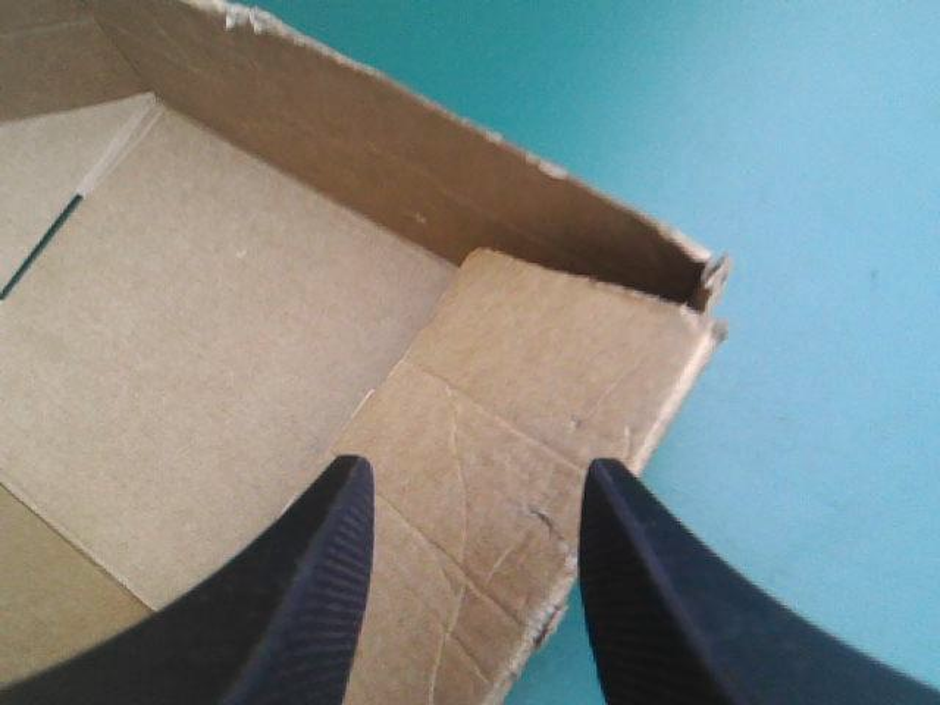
Q: How far is the box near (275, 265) from the end of the gripper fingers? Measure in millimetres. Number only.
A: 221
